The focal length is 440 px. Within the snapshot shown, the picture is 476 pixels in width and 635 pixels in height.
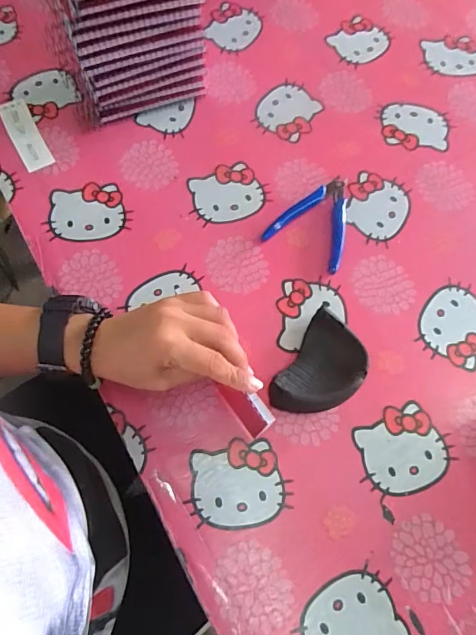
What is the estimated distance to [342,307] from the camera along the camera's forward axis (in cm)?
45.0

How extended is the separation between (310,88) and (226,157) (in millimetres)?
153

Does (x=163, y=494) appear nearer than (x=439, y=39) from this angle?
Yes

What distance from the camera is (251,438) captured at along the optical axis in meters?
0.393

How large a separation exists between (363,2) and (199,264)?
1.527 feet

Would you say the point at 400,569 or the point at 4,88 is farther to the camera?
the point at 4,88

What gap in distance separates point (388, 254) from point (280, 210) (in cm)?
12.5

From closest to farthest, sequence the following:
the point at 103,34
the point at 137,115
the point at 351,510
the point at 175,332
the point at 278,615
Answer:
the point at 175,332, the point at 278,615, the point at 351,510, the point at 103,34, the point at 137,115

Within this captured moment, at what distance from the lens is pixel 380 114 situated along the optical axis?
55.3 cm

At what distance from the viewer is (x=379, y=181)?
51.2 centimetres

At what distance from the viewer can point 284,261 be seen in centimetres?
46.3

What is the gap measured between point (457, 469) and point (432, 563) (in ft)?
0.274

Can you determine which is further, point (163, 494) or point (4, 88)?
point (4, 88)

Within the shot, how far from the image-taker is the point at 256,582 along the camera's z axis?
0.350m

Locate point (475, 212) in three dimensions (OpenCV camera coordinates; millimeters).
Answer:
(267, -117, 508)

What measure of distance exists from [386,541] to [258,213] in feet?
1.124

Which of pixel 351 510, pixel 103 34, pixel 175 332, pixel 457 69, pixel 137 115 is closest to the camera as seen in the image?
pixel 175 332

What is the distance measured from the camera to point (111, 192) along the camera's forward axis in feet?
1.591

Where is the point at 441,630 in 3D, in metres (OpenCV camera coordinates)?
(0.163, 0.251, 0.344)

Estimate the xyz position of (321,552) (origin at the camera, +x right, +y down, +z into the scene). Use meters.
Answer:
(0.070, 0.198, 0.361)

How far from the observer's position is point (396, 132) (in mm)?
541

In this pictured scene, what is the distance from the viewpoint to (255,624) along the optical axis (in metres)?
0.338

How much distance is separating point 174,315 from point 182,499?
0.559ft
